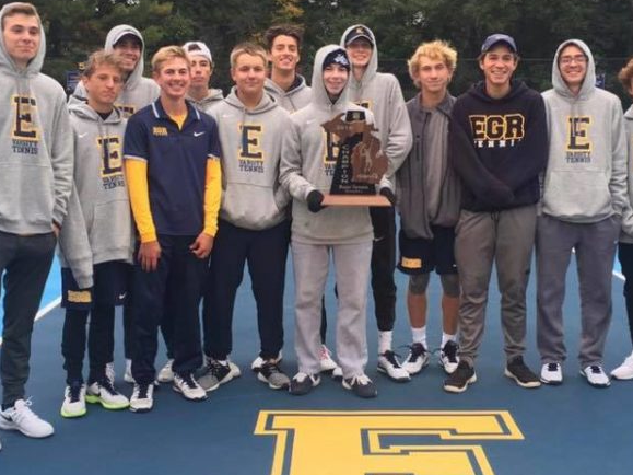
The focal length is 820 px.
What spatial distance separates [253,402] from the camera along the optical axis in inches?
187

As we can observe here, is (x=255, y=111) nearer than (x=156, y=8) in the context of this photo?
Yes

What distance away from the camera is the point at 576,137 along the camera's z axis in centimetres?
478

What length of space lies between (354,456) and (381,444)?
0.66 ft

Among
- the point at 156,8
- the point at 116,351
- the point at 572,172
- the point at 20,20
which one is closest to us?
the point at 20,20

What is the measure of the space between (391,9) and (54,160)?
77.3ft

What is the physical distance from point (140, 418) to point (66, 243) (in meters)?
1.04

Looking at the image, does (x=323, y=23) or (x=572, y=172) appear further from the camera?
(x=323, y=23)

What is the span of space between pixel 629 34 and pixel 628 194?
75.2 feet

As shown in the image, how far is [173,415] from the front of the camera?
4.56 m

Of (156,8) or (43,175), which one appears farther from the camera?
(156,8)

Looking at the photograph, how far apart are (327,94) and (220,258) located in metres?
1.14

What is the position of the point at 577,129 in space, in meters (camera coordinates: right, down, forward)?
(1.54, -0.63, 4.78)

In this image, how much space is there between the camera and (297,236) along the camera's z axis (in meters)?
4.75

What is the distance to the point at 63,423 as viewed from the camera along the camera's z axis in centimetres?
445

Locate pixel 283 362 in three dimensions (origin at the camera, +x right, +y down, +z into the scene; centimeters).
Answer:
(-22, 83, 550)

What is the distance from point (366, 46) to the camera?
4.90m

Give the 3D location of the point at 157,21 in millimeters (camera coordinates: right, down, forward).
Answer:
(-5007, -6822, 25770)

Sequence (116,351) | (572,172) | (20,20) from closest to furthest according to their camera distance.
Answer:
(20,20), (572,172), (116,351)

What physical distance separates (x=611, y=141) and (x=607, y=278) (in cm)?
82

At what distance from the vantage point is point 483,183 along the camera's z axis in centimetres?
463

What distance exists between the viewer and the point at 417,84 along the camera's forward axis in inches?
206

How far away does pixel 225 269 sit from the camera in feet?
15.9
